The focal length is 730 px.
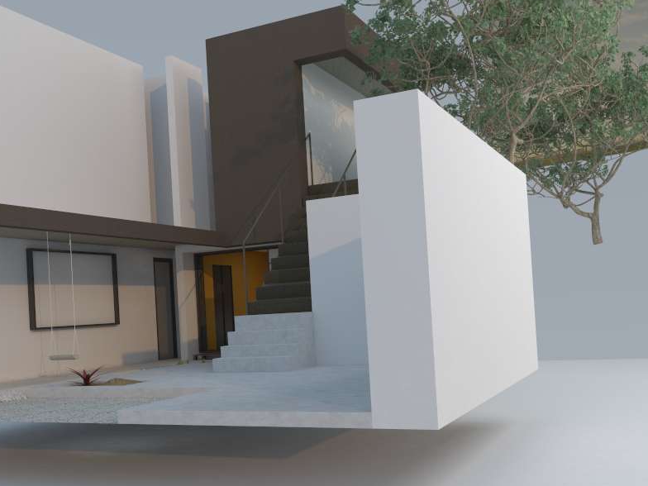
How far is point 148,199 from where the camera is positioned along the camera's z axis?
47.1 feet

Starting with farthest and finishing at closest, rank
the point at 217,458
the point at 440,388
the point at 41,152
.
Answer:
the point at 41,152
the point at 217,458
the point at 440,388

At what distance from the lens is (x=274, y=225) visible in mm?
12640

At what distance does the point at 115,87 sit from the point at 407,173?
10.1 metres

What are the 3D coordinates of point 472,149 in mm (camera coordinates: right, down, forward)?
(1305, -821, 6487)

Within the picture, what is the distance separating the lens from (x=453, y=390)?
5.34 metres

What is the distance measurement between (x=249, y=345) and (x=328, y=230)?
6.15 feet

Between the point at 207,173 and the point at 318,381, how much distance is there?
8112 mm

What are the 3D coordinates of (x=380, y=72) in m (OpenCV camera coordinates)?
(0.93, -2.78, 12.16)

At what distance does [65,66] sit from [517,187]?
8278mm

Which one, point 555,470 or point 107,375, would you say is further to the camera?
point 107,375

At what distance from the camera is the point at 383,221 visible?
5.19 meters

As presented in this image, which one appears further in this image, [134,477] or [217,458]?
[217,458]

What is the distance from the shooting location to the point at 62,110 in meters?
12.5

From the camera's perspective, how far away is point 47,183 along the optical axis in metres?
12.1

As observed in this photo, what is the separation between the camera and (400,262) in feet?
16.8

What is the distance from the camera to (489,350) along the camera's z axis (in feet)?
21.3

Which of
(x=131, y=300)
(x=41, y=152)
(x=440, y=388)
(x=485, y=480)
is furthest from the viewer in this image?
(x=131, y=300)

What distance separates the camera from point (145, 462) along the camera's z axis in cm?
759

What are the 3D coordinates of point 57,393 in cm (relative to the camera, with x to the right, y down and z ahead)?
(-317, 178, 857)

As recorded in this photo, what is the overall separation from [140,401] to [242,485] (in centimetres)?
192

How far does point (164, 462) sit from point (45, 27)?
322 inches

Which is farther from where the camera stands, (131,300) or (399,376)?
(131,300)
